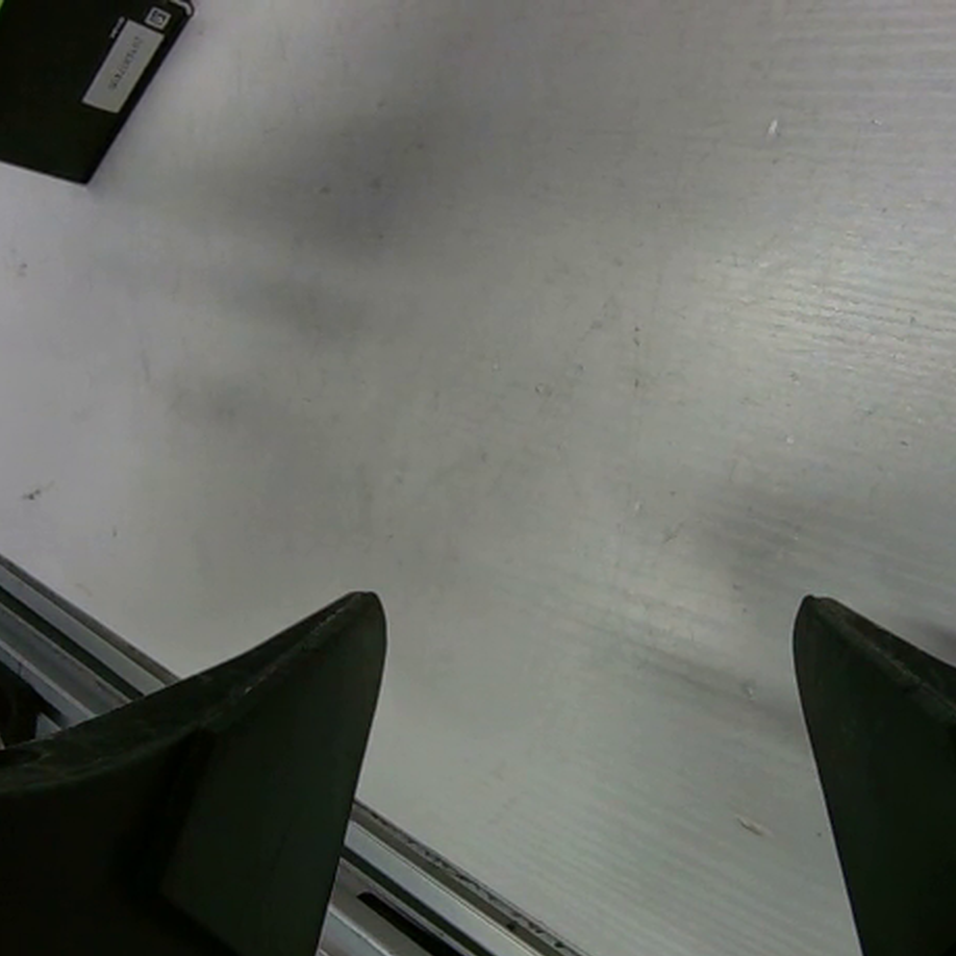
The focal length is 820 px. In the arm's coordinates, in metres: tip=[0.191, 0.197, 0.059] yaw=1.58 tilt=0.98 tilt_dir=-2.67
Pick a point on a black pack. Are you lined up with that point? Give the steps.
Black pack: pixel (53, 73)
Going straight down, the gripper lands at: (713, 569)
Gap right in the picture ≈ -0.250 m
Gap up in the picture ≈ 0.170 m
Picture right, in the arm's axes = (cos(yaw), sin(yaw)) = (cos(1.58), sin(1.58)) = (-0.009, 1.000)
Picture up, in the arm's axes = (-sin(yaw), cos(yaw)) = (-1.000, -0.009)
Move = gap right × picture right + gap up × picture up = -0.250 × (-0.009, 1.000) + 0.170 × (-1.000, -0.009) = (-0.168, -0.252) m
Goal = tip + move = (0.191, 0.197) + (-0.168, -0.252) = (0.023, -0.055) m
Distance to move = √((-0.168)² + (-0.252)²) = 0.303 m
Lined up (within 0.02 m)? 0.303 ≥ 0.02, so no
